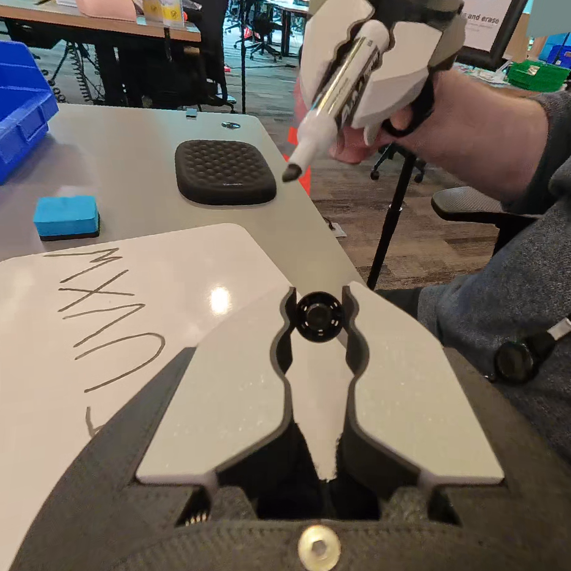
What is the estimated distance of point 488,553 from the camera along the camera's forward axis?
0.138ft

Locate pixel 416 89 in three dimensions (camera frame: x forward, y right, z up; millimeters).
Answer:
(190, 73, 105)

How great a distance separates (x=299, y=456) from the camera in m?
0.20

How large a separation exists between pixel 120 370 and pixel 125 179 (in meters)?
0.31

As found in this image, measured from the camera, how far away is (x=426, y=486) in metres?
0.06

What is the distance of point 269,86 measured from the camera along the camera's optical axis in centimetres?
452.1

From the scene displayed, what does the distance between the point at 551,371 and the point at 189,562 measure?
0.25 meters

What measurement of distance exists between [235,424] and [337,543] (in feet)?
0.10

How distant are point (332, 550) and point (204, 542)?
0.02 metres

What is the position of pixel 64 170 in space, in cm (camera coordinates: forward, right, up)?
(48.0, -27.5, 14.0)

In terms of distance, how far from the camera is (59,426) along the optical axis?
8.37 inches

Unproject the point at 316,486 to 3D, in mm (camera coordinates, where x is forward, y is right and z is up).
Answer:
(189, 19, -120)

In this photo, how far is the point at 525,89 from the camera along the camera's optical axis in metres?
2.16

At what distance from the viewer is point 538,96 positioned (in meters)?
0.33

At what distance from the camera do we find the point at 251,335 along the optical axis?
98mm

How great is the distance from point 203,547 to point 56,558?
0.077 ft

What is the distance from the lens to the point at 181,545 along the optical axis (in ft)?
0.16

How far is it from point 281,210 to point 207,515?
1.352 ft
